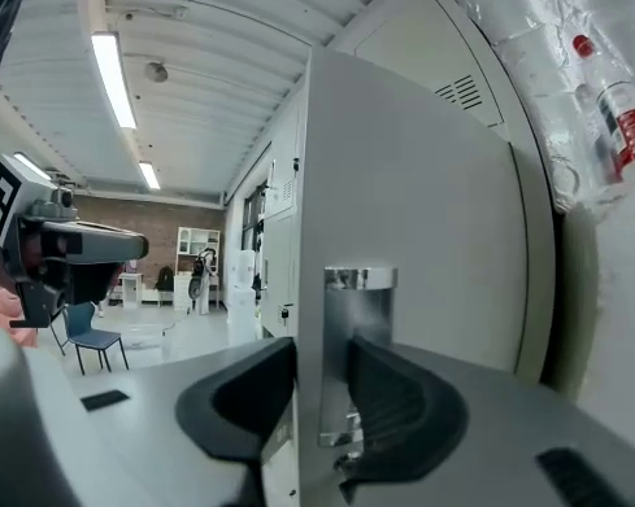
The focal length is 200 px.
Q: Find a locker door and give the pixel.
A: (x=420, y=199)
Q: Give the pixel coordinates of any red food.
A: Red food not found
